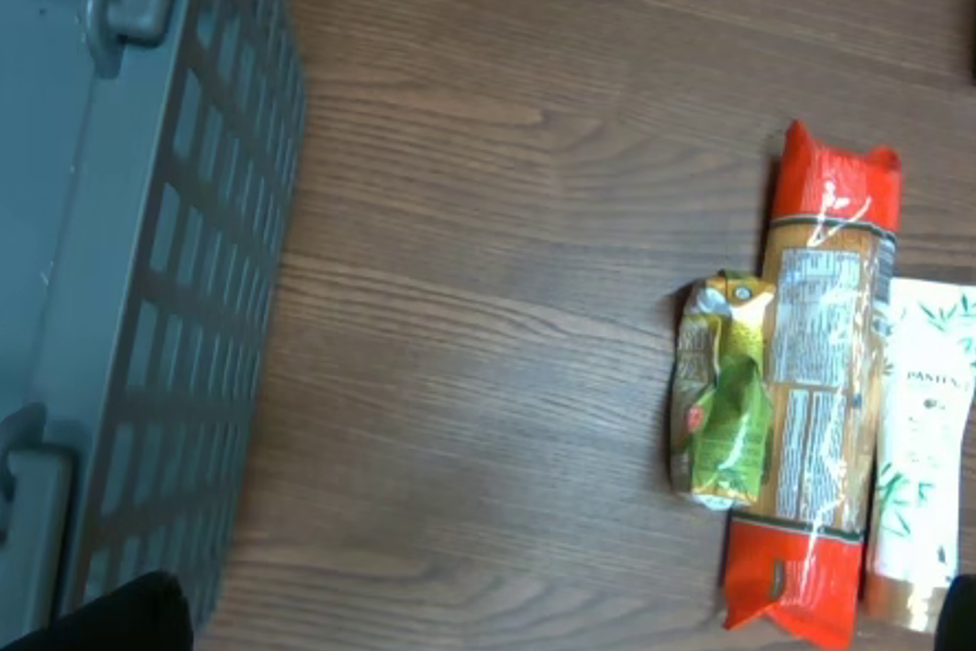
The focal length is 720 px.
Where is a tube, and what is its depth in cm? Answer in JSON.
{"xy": [948, 315], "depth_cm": 44.0}
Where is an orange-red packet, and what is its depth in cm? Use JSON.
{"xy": [829, 249], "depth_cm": 42.0}
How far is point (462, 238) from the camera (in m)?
0.440
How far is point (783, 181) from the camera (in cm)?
44.3
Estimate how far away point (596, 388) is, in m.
0.440
